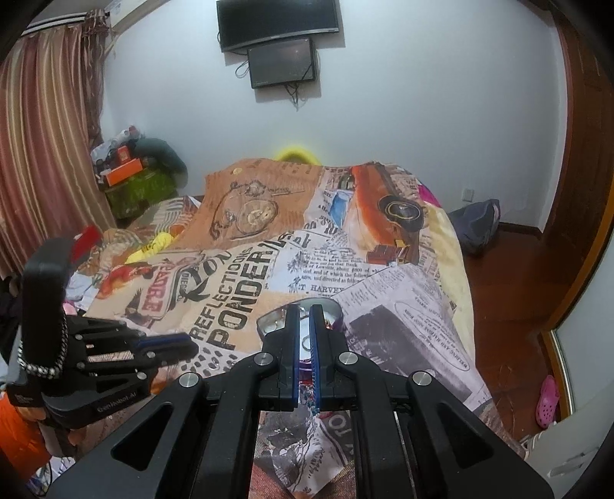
| the spot at pixel (207, 402) depth | 2.4 in |
| the spot at pixel (214, 365) depth | 9.7 in |
| distance camera to the spot at pixel (474, 225) | 43.2 in |
| measured depth of the spot at pixel (283, 129) | 53.5 in |
| the spot at pixel (283, 129) → the spot at pixel (413, 173) length | 34.8 in |
| lens-to-spot at pixel (430, 111) distance | 42.0 in |
